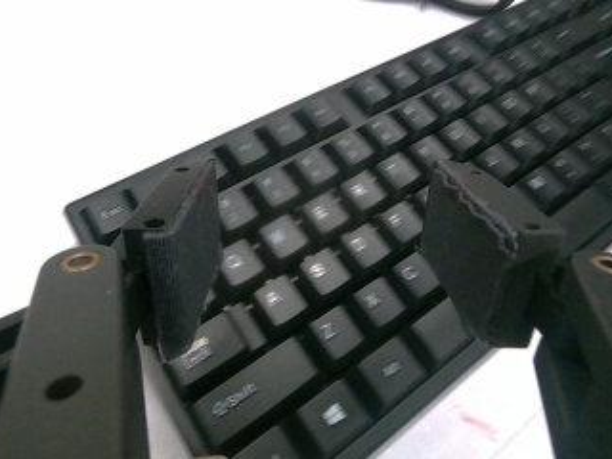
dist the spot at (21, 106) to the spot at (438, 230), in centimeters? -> 19.3 cm
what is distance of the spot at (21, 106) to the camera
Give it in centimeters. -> 18.7 cm
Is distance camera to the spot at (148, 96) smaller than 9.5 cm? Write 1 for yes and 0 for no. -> 0
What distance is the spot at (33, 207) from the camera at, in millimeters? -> 164 mm
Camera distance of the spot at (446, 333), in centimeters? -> 14.3 cm
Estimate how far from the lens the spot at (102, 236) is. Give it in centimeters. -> 14.1 cm
